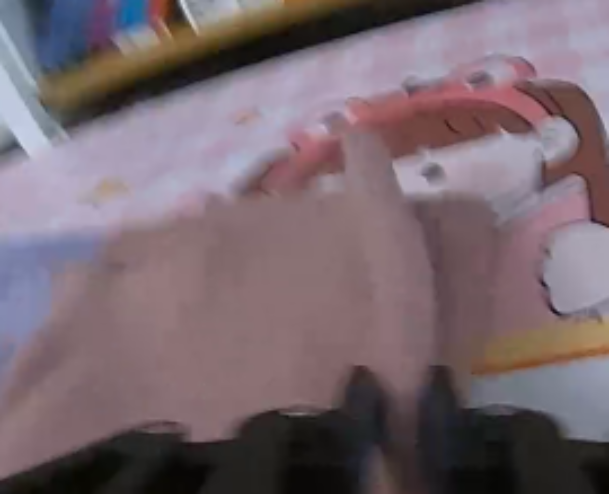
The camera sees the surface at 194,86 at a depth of 597 millimetres.
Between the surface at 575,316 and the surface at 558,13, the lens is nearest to the surface at 575,316.
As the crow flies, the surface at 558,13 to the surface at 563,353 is 276 millimetres.
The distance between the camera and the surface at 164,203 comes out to 389 millimetres.
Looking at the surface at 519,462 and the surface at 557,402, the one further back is the surface at 557,402.
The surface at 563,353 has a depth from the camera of 185 millimetres.
